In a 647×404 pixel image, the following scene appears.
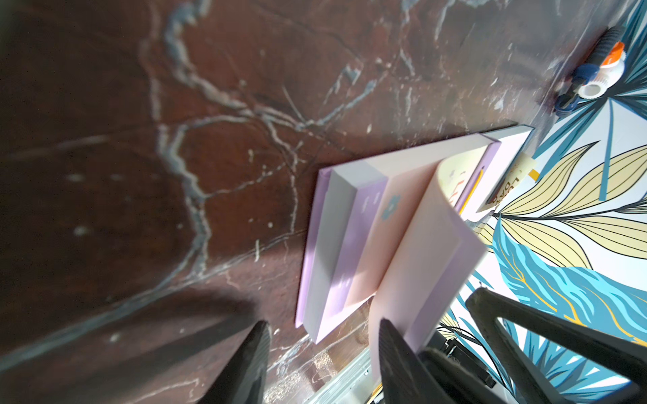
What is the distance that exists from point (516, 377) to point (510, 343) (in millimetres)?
16

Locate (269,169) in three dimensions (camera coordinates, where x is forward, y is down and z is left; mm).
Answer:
(65, -9, 15)

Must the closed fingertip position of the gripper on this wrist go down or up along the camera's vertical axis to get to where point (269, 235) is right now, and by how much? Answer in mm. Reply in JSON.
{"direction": "up", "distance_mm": 39}

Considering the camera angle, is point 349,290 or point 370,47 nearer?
point 370,47

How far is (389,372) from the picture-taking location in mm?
80

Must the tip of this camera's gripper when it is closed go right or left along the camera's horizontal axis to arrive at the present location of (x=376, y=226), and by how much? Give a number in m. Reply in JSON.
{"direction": "right", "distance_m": 0.023}

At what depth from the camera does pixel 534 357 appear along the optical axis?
56.2 cm

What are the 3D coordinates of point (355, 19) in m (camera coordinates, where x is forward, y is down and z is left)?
(0.060, -0.045, -0.009)

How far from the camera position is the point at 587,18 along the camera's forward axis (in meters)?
0.217

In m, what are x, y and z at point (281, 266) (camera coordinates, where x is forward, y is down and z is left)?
(0.092, 0.025, 0.017)

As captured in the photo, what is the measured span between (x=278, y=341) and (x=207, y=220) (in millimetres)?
93

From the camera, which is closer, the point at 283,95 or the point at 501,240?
the point at 283,95

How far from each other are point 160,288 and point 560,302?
2.564ft

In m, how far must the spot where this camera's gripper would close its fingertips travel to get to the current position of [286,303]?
0.023

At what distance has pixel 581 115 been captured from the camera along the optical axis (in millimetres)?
490

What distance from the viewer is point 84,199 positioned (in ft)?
0.138

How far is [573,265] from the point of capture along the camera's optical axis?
507mm

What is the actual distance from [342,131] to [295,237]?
0.135ft

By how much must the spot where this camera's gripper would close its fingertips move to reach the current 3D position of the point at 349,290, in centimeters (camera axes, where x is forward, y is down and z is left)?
(1.8, -0.9, -1.4)

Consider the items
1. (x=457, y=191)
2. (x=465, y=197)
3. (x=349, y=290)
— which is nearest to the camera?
(x=349, y=290)

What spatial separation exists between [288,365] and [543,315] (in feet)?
0.480

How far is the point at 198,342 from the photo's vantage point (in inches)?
3.24

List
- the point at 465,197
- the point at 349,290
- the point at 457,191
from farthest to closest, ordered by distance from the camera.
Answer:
the point at 465,197
the point at 457,191
the point at 349,290

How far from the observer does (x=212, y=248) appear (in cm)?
6.6

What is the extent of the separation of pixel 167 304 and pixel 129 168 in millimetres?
41

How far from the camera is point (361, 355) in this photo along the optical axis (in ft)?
1.027
